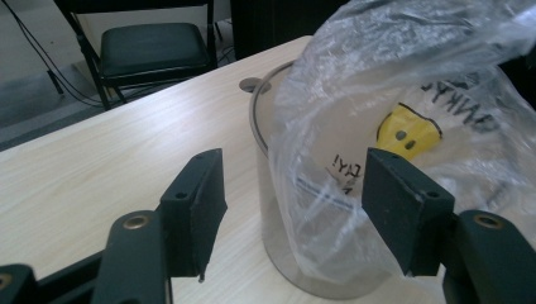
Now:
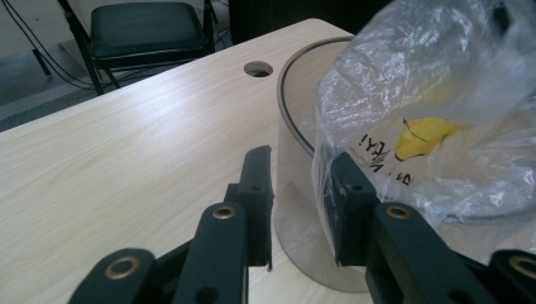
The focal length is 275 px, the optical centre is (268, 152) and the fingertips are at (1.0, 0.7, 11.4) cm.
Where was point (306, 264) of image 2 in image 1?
[291, 272]
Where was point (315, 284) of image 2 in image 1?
[298, 291]
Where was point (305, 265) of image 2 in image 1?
[290, 273]
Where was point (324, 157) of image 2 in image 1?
[281, 168]
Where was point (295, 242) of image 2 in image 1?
[281, 251]
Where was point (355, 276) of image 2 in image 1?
[333, 284]
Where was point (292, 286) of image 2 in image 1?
[276, 293]
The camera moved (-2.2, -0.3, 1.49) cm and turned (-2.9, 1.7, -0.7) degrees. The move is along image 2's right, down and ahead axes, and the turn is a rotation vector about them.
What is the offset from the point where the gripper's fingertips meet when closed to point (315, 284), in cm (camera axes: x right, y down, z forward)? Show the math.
In image 1: (298, 291)
Lens distortion: small
Corrected for the turn = (298, 291) rotated by (2.9, -1.7, 0.7) degrees = (288, 274)
Parallax in x = 288 − 315 = -27 px
Pixels from centre = 288 − 268 = 20 px
Depth = (focal length × move right − pixels from centre × move ahead) ÷ parallax = (275 × (-2.2) − 20 × 1.49) ÷ (-27) = (-605 − 29.8) ÷ (-27) = -634.8 ÷ (-27) = 23.5 cm
Right of the camera = (x − centre x) × depth ÷ focal length = (315 − 268) × 23.5 ÷ 275 = 4.0 cm
Down from the camera = (y − centre y) × depth ÷ focal length = (284 − 152) × 23.5 ÷ 275 = 11.3 cm
Offset = (right, down, depth) − fingertips = (4.0, 11.3, 23.5) − (1.0, 0.7, 11.4) = (3.0, 10.6, 12.1) cm
If I closed now, would that point be between the fingertips? no
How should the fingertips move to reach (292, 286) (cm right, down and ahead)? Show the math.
In image 1: (276, 293)
Lens distortion: small
Corrected for the turn = (276, 293) rotated by (2.9, -1.7, 0.7) degrees = (266, 276)
Parallax in x = 266 − 292 = -26 px
Pixels from centre = 266 − 268 = -2 px
Depth = (focal length × move right − pixels from centre × move ahead) ÷ parallax = (275 × (-2.2) − (-2) × 1.49) ÷ (-26) = (-605 − (-2.98)) ÷ (-26) = -602.02 ÷ (-26) = 23.2 cm
Right of the camera = (x − centre x) × depth ÷ focal length = (292 − 268) × 23.2 ÷ 275 = 2.0 cm
Down from the camera = (y − centre y) × depth ÷ focal length = (286 − 152) × 23.2 ÷ 275 = 11.3 cm
Offset = (right, down, depth) − fingertips = (2.0, 11.3, 23.2) − (1.0, 0.7, 11.4) = (1.0, 10.6, 11.8) cm
If I closed now, would that point be between the fingertips? no
